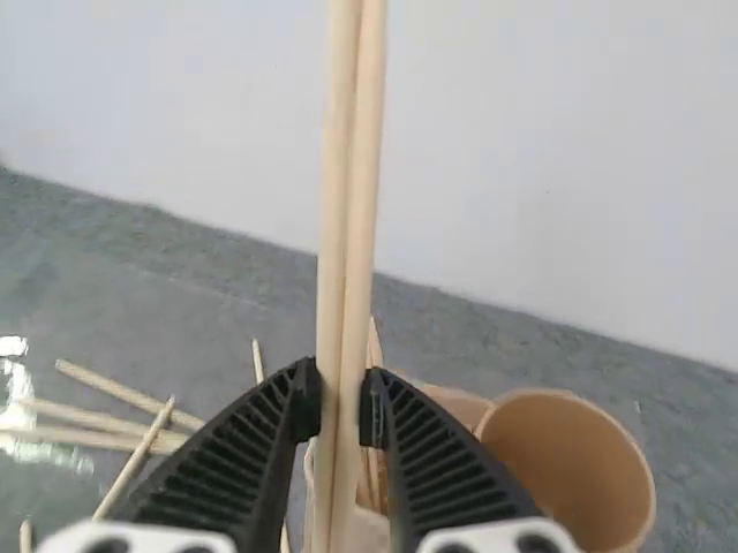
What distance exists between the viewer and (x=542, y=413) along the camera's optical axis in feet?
0.84

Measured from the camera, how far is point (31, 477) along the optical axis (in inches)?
14.14

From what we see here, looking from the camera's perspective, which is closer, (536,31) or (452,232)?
(536,31)

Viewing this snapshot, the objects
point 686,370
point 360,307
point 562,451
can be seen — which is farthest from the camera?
point 686,370

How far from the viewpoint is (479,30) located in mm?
404

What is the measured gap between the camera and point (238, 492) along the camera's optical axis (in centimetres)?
8.4

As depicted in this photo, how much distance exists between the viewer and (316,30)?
43.0 centimetres

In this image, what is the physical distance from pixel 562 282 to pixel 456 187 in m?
0.15

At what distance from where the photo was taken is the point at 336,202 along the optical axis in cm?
11.0

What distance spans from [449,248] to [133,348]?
0.31 metres

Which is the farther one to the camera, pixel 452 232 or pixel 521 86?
pixel 452 232

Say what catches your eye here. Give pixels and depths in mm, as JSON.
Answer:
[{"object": "paper cup", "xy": [571, 466], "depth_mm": 264}]

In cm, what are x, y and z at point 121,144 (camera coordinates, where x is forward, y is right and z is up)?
(54.7, -27.2, 13.9)

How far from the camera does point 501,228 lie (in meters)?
0.51

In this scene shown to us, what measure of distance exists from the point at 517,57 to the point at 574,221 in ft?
0.53

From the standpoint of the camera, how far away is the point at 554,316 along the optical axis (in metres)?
0.56

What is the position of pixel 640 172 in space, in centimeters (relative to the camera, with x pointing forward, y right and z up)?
(44.6, 22.1, 9.0)

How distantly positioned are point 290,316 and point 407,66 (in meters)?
0.25
